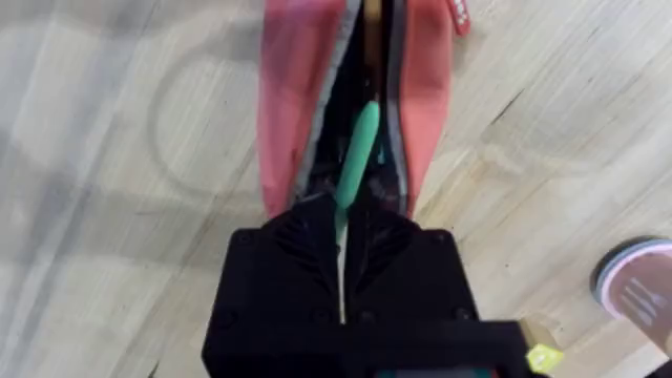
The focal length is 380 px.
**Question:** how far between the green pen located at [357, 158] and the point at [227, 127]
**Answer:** ~5.2 in

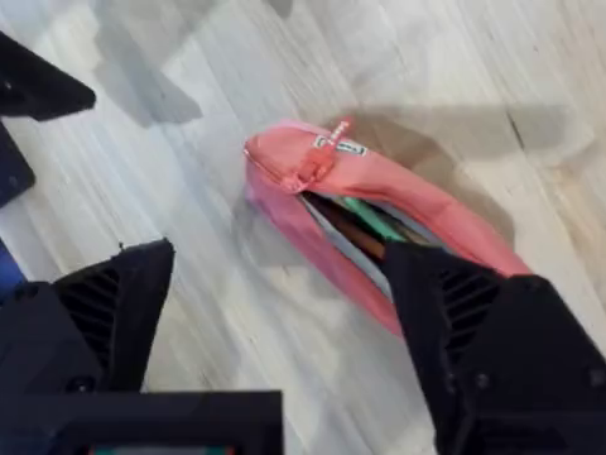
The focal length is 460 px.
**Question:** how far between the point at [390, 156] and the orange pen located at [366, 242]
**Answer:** ~3.6 in

